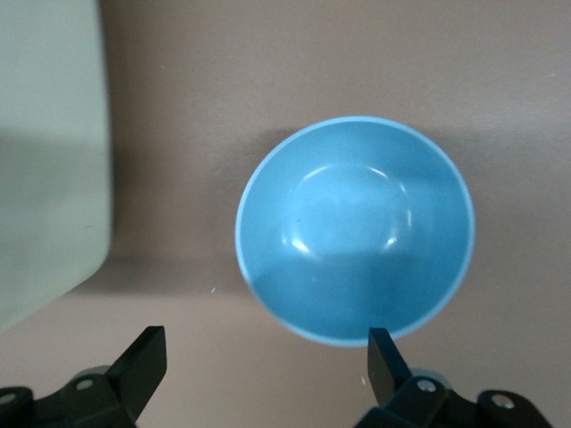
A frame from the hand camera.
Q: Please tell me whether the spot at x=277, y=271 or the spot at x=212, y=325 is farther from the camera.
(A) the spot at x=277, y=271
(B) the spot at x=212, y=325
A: B
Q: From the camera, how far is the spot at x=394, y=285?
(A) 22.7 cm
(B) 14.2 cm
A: A
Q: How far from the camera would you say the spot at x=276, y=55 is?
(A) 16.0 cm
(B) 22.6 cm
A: B
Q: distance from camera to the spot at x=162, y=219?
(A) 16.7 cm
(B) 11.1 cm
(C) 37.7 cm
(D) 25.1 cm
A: D
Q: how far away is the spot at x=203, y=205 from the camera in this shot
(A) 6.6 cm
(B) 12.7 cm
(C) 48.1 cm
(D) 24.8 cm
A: D
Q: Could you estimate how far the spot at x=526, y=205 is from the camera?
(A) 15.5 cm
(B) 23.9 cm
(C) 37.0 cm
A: B
